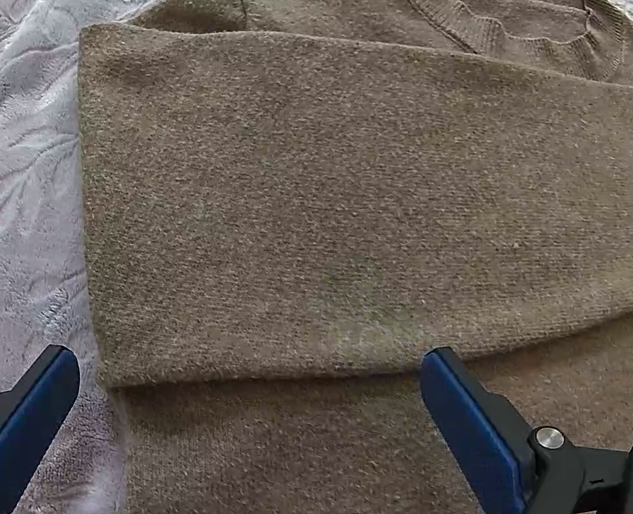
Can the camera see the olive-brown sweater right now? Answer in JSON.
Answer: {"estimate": true}
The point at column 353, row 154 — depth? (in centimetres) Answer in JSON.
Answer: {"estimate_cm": 16.0}
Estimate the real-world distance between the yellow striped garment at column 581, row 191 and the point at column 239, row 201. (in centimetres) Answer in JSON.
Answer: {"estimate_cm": null}
